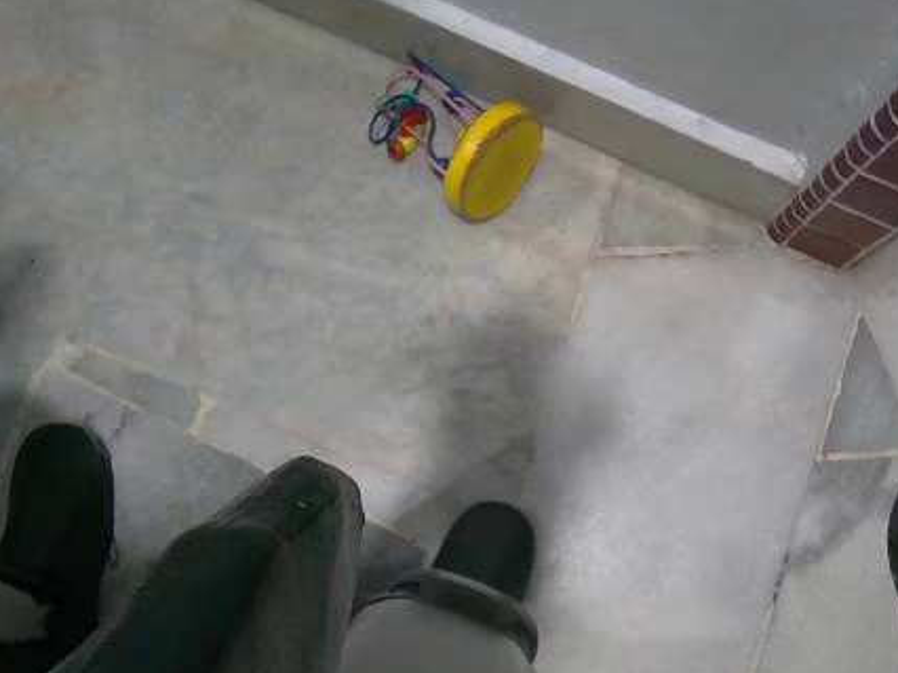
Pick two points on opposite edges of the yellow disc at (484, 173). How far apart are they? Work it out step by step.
Real size ~ 8.5 cm
Endpoints: (463, 217), (520, 104)
Size in pixels = sqrt((520 - 463)**2 + (217 - 104)**2) = 127 px
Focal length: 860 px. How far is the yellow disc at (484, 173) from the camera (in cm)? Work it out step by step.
Depth = focal length * real size / size in pixels = 860 * 8.5 / 127 = 57.6 cm
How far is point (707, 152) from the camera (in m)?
0.574
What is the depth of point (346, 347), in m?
0.634
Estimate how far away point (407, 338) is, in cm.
63.6
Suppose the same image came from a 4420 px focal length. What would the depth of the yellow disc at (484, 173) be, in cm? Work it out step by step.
Depth = focal length * real size / size in pixels = 4420 * 8.5 / 127 = 295.8 cm
